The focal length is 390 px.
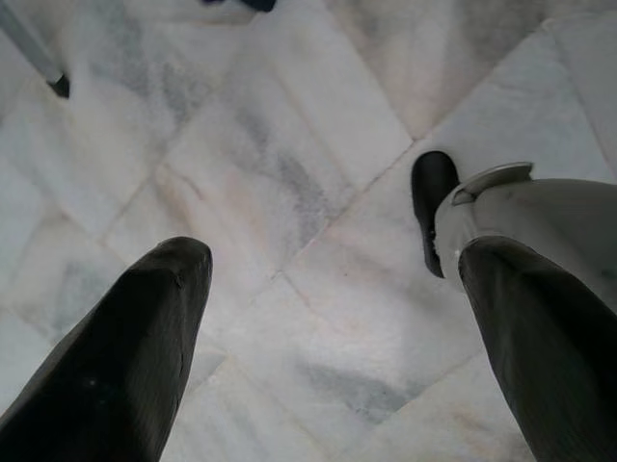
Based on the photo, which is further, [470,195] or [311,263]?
[311,263]

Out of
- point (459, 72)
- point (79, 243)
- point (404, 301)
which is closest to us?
point (459, 72)

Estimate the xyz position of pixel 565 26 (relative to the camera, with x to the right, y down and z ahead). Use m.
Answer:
(0.336, -0.274, 0.529)

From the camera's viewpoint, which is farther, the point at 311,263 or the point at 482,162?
the point at 311,263

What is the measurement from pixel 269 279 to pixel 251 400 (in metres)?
0.24

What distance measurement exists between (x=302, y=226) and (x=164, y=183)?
0.25 metres

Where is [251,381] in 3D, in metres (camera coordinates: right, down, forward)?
(-0.117, 0.278, 0.718)

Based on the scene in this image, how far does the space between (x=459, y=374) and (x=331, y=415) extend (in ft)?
0.78

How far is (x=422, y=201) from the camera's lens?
0.58m

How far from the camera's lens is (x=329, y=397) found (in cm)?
70.0

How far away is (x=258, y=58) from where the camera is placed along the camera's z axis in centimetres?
60.0

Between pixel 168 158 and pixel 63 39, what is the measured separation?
0.26m

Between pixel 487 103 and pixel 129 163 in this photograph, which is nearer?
pixel 487 103

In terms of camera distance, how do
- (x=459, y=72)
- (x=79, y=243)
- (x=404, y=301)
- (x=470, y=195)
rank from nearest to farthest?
(x=470, y=195) < (x=459, y=72) < (x=404, y=301) < (x=79, y=243)

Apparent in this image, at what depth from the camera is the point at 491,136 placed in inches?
22.44

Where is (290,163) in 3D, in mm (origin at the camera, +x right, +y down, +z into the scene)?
(-38, -106, 625)

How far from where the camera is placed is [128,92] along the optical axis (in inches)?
25.36

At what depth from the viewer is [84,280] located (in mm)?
735

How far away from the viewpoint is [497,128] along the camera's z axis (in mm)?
567

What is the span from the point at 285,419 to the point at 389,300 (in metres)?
0.30

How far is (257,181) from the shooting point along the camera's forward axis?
2.098 feet

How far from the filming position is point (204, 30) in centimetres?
60.4

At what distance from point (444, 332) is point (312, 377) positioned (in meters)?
0.24
